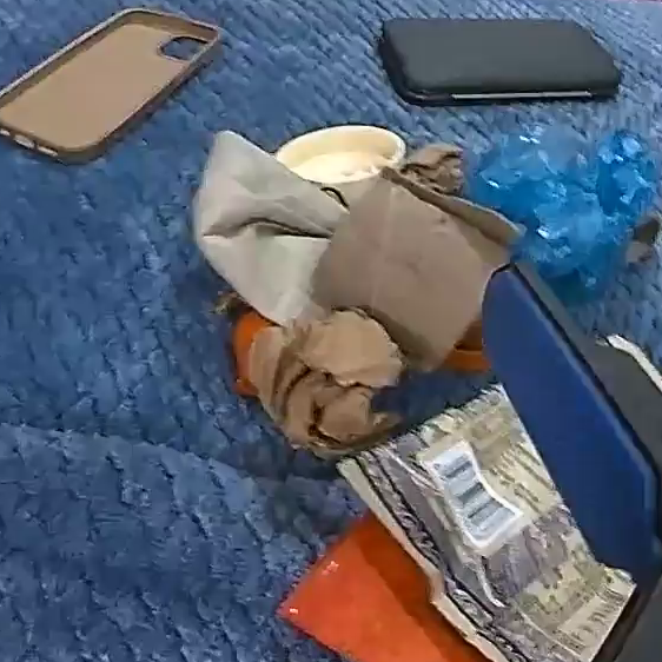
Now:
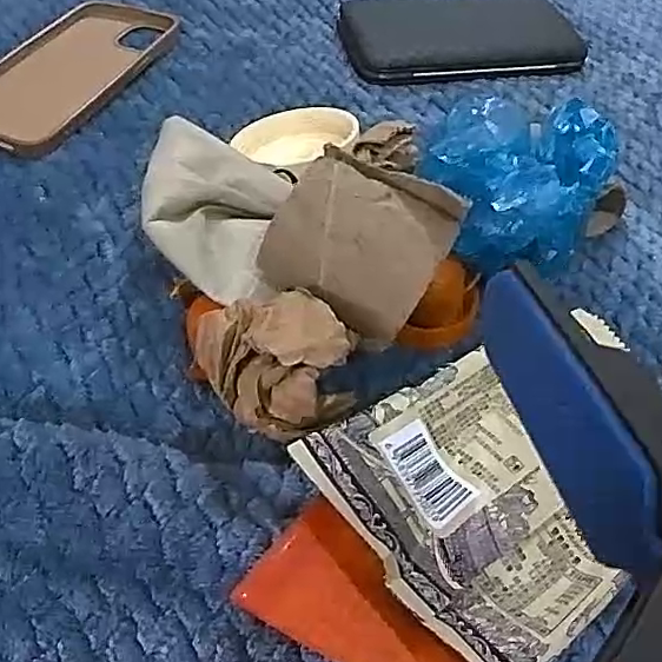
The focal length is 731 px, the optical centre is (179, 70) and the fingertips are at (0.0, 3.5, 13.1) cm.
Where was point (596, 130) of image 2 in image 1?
[637, 161]
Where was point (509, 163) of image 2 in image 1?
[557, 191]
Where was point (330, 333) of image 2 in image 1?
[385, 354]
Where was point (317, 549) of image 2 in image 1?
[365, 566]
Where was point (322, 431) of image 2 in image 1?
[372, 450]
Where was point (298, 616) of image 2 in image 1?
[344, 631]
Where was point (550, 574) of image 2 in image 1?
[584, 592]
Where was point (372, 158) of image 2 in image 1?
[420, 180]
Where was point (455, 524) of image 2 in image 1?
[497, 544]
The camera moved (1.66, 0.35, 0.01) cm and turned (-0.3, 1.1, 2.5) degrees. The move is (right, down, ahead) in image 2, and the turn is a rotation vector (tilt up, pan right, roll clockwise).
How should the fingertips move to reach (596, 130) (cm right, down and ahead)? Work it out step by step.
Same point in image 1: (637, 161)
Lens distortion: too large to triangulate
Depth by eye ≈ 26.2 cm
Right of the camera ≈ 17.0 cm
Down from the camera ≈ 2.4 cm
From the fingertips = (right, down, depth) - fingertips = (17.0, 2.4, 26.2) - (0.0, 3.5, 13.1) = (17.0, -1.1, 13.1) cm
Between the fingers? no
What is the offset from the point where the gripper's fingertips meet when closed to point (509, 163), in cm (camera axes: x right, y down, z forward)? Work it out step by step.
Same point in image 1: (557, 191)
Lens distortion: too large to triangulate
Depth by eye ≈ 24.2 cm
Right of the camera ≈ 11.9 cm
Down from the camera ≈ 3.3 cm
From the fingertips = (right, down, depth) - fingertips = (11.9, 3.3, 24.2) - (0.0, 3.5, 13.1) = (11.9, -0.2, 11.1) cm
Between the fingers? no
